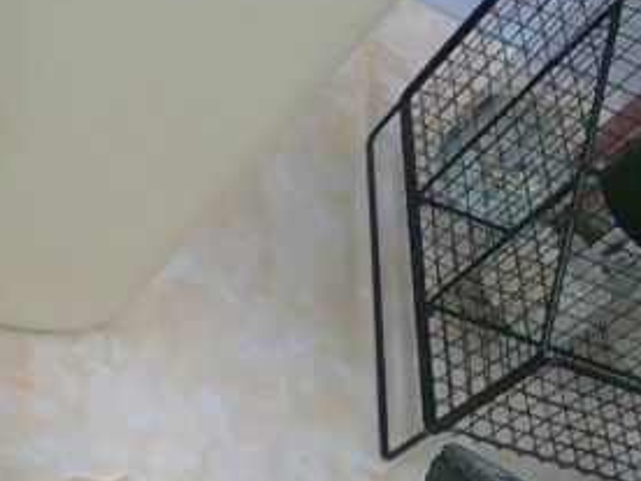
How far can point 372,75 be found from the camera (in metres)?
0.699

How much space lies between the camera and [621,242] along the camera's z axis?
51.4 centimetres

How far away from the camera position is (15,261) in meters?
0.386

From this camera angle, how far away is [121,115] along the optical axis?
0.317 meters

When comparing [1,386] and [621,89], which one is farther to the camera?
[621,89]

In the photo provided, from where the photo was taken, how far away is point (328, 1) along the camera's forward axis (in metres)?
0.295

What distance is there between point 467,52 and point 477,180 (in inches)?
3.00

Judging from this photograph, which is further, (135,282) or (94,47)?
(135,282)

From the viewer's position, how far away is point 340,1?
297 millimetres

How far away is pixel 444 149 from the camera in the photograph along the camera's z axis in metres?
0.594

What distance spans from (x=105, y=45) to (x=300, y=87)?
0.232 feet

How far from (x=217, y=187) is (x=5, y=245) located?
0.277 feet

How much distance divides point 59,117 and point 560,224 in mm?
268

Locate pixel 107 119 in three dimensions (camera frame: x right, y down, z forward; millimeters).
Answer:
(-68, -39, 319)

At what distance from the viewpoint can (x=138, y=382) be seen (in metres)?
0.462

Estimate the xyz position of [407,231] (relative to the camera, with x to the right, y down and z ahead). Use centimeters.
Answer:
(4.4, -0.4, 56.4)

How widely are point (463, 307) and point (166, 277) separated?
17.0cm

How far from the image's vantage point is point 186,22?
0.288m

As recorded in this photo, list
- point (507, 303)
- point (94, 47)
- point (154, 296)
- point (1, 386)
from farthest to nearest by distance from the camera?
point (507, 303)
point (154, 296)
point (1, 386)
point (94, 47)

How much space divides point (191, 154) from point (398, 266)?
10.86 inches

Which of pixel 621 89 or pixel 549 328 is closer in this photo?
pixel 549 328

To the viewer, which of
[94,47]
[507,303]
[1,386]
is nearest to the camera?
[94,47]

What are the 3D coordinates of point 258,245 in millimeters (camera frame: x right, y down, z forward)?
(-35, 3, 554)
